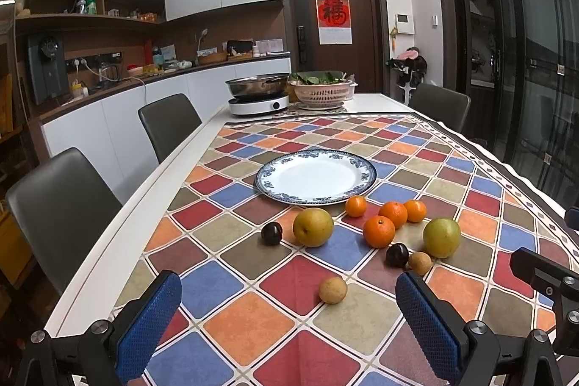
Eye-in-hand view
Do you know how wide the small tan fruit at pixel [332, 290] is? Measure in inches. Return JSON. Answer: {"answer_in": 1.0}
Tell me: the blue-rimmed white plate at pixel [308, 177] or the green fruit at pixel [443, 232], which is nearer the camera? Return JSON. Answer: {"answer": "green fruit"}
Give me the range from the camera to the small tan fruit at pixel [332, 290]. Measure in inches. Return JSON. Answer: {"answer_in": 9.2}
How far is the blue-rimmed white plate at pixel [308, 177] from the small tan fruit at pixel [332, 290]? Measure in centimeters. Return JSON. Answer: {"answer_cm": 27.4}
